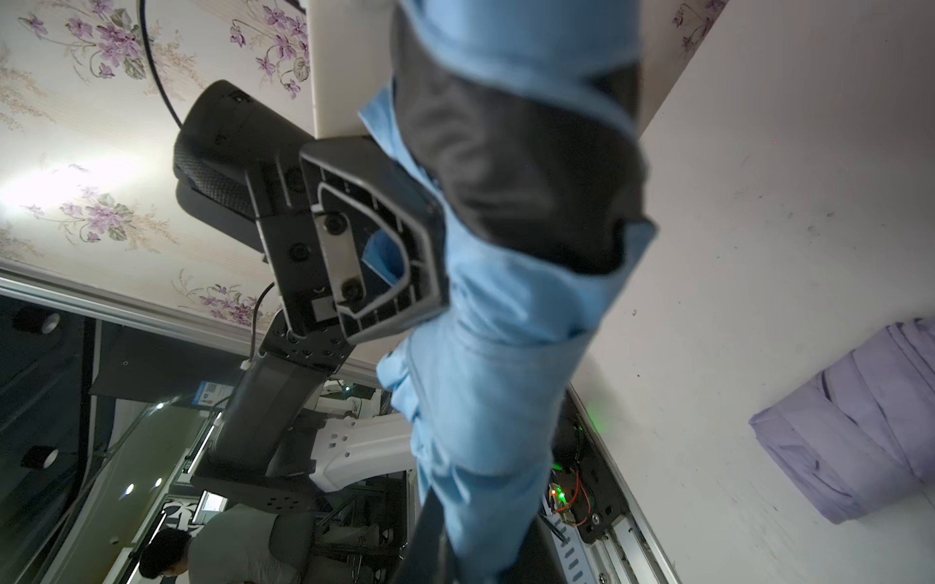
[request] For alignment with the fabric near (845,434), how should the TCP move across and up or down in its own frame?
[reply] 9.3 inches right / 3.2 inches down
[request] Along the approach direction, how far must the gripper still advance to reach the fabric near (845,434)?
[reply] roughly 3.4 inches
